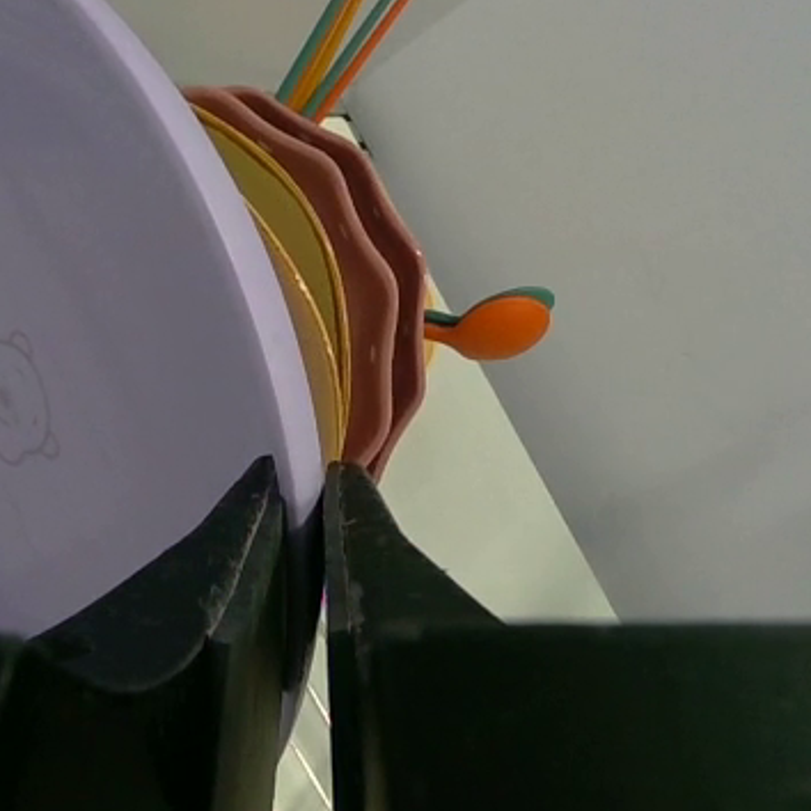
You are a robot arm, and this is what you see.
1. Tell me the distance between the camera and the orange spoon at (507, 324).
400 mm.
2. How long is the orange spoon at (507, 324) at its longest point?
51 mm.
